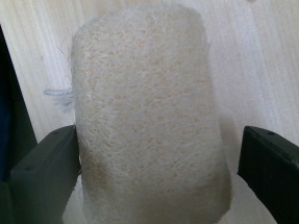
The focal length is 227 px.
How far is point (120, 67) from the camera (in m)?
0.07
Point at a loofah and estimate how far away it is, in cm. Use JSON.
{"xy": [148, 129], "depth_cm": 7.1}
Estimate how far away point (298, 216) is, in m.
0.07
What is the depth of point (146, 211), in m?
0.07
